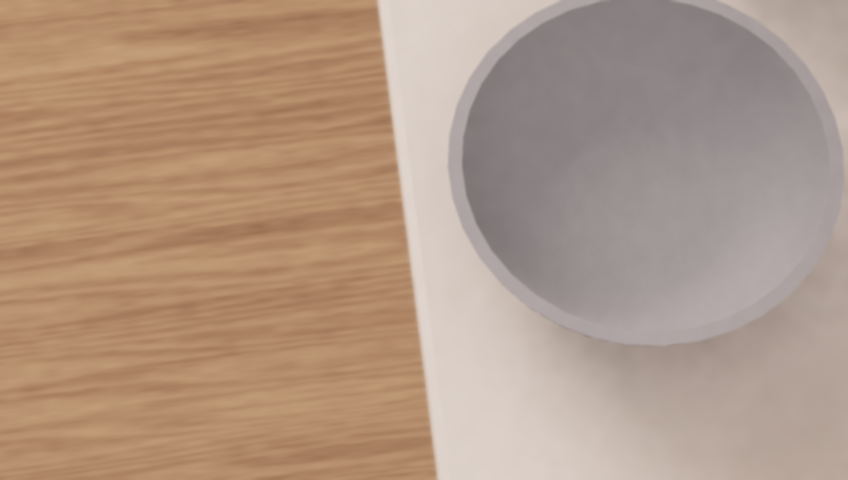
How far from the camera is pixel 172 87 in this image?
1.115m

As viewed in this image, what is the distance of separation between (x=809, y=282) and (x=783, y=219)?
0.055 feet

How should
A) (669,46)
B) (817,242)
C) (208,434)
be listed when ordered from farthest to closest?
(208,434), (669,46), (817,242)

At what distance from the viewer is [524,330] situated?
40.2 centimetres

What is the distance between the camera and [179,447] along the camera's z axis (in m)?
1.029

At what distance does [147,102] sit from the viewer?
1.111 meters

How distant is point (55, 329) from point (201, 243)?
0.097 meters

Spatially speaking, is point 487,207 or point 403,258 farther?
point 403,258

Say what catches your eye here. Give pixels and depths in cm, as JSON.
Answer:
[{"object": "bowl", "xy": [646, 168], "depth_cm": 41.2}]

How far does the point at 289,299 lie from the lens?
3.483 feet

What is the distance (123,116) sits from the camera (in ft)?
3.634

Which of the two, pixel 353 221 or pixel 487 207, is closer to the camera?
pixel 487 207

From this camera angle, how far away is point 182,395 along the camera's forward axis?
1041 millimetres

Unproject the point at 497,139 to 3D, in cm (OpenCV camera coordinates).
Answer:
(1.6, -2.2, 40.6)

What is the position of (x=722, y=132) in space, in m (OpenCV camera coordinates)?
(0.067, -0.024, 0.413)

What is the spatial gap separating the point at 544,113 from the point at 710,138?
0.038 m

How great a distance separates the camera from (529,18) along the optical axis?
0.402 metres

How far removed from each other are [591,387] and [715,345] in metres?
0.029
